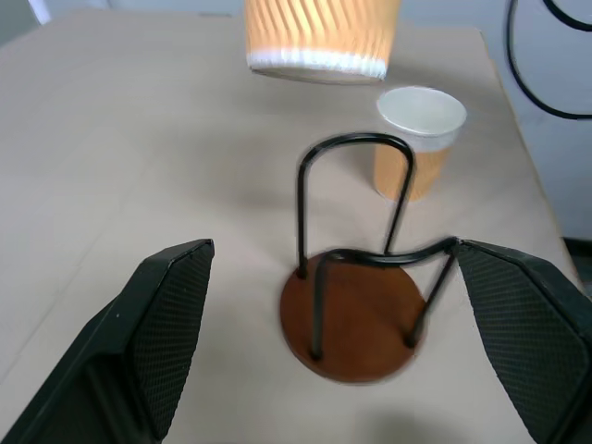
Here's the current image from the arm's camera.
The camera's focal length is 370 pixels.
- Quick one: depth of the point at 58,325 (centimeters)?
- Roughly 27.0 centimeters.
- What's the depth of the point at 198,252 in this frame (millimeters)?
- Roughly 93 millimeters from the viewpoint.
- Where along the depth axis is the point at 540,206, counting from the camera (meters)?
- 0.340 meters or so.
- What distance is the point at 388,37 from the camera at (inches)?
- Maybe 5.4 inches.
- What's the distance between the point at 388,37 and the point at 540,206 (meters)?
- It's about 0.288 meters.
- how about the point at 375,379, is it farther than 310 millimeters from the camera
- No.
